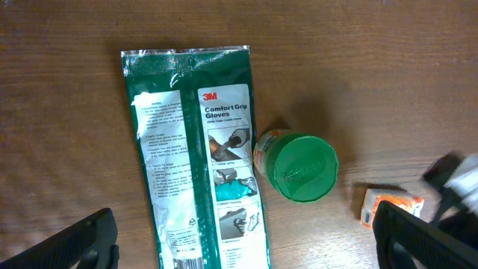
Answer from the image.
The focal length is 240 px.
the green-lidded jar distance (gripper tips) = 141 mm
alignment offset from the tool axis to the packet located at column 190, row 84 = left: 55 mm, then up: 3 mm
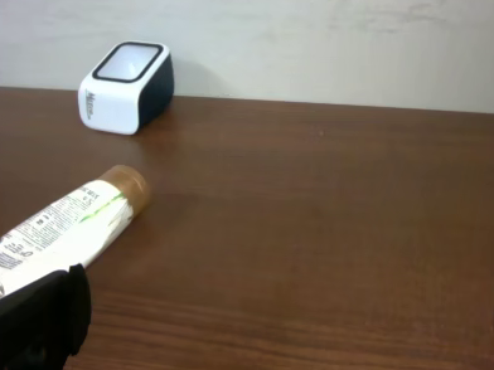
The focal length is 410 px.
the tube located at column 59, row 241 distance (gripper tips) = 265 mm
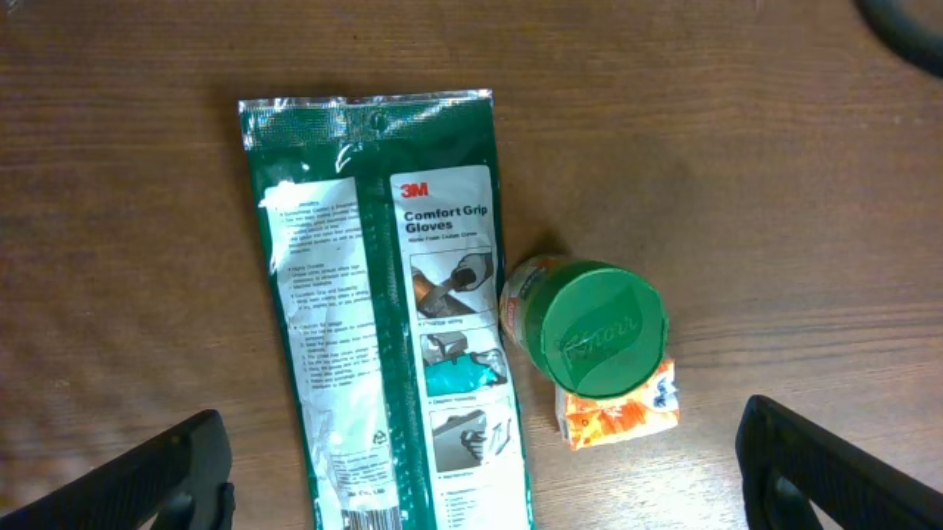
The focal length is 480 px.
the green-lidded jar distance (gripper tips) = 141 mm
